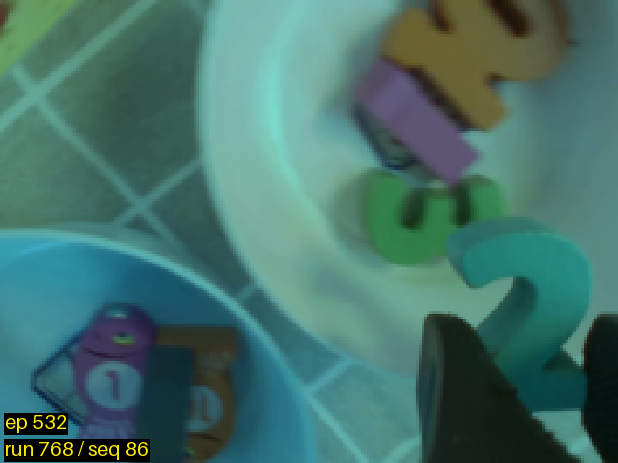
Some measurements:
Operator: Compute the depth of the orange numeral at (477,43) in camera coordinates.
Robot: 0.148 m
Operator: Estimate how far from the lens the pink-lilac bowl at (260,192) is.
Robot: 0.149 m
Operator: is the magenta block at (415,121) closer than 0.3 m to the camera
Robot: yes
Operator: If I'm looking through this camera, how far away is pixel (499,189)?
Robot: 0.164 m
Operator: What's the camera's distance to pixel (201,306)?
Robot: 0.176 m
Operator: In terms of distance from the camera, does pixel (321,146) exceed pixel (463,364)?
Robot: yes
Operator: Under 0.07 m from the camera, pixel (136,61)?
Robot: no
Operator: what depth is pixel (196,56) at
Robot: 0.160 m
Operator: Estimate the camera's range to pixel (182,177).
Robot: 0.168 m
